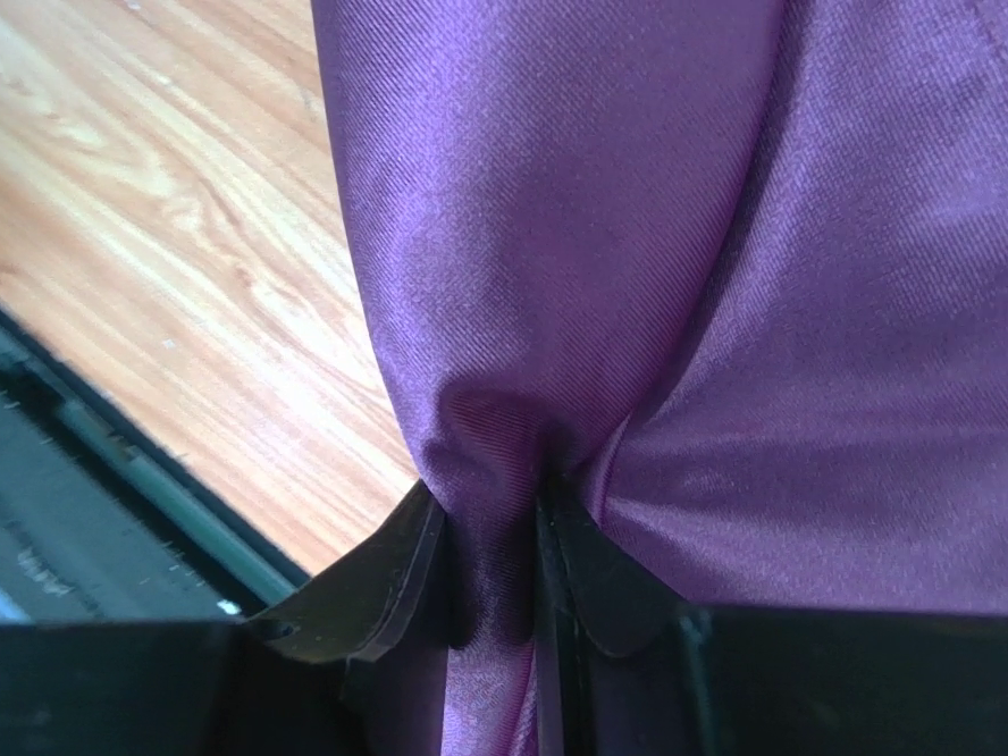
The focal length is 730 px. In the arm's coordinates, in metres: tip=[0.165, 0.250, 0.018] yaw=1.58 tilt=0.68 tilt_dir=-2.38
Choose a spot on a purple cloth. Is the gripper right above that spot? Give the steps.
Purple cloth: pixel (780, 279)
Going straight down, the gripper lands at: (509, 471)
Offset right in the image ≈ 0.049 m
Offset up in the image ≈ 0.048 m
Image right, in the arm's axes = (cos(yaw), sin(yaw)) = (cos(1.58), sin(1.58)) = (-0.009, 1.000)
Image up, in the arm's axes = (-sin(yaw), cos(yaw)) = (-1.000, -0.009)
Move = offset right * image right + offset up * image up = 0.049 * (-0.009, 1.000) + 0.048 * (-1.000, -0.009) = (-0.048, 0.049) m
Target = tip + move = (0.165, 0.250) + (-0.048, 0.049) = (0.117, 0.299) m
Distance to move = sqrt((-0.048)^2 + 0.049^2) = 0.069 m
Lined up (within 0.02 m)? 0.069 >= 0.02, so no
